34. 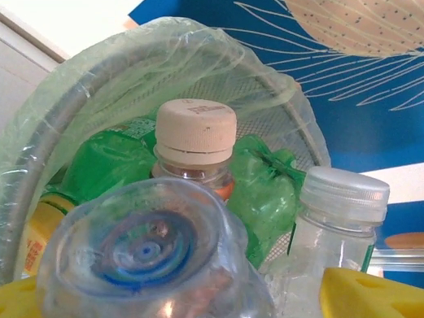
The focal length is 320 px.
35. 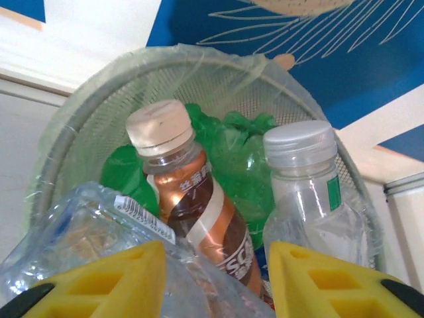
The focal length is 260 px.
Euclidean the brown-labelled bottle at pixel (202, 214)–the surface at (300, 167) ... 2.5 inches.
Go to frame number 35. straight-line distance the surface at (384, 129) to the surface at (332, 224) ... 19.4 inches.
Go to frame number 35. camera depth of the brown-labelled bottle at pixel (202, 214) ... 5.7 inches.
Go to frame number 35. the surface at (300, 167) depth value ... 6.0 inches.
